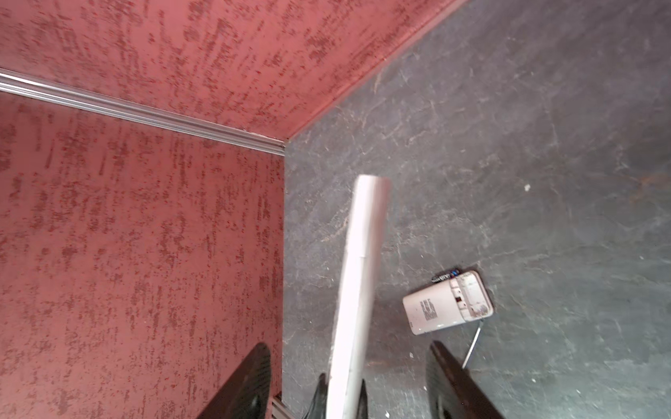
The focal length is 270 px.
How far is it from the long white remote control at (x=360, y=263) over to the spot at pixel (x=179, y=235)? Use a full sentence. The distance from the long white remote control at (x=360, y=263) to the spot at pixel (x=179, y=235) is 73.7 cm.
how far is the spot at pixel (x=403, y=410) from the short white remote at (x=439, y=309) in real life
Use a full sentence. A string stretched from the short white remote at (x=439, y=309) to the spot at pixel (x=403, y=410) would measure 18.2 cm.
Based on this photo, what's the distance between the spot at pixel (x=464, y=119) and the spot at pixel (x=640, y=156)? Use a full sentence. The distance separating the spot at pixel (x=464, y=119) and the spot at pixel (x=640, y=156) is roughly 18.8 cm.
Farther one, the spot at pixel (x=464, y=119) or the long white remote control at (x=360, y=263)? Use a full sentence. Comparing the long white remote control at (x=360, y=263) and the spot at pixel (x=464, y=119), the more distant object is the spot at pixel (x=464, y=119).
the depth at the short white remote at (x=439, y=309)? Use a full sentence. The distance between the lens and the short white remote at (x=439, y=309) is 37.4 cm.
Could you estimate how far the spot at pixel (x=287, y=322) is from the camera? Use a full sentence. Seen from the camera, the spot at pixel (x=287, y=322) lies at a depth of 76.8 cm.
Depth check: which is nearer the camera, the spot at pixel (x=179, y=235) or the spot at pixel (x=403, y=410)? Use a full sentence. The nearer to the camera, of the spot at pixel (x=179, y=235) and the spot at pixel (x=403, y=410), is the spot at pixel (x=403, y=410).
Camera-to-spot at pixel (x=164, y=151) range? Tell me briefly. The spot at pixel (x=164, y=151) sits 74.1 cm from the camera.
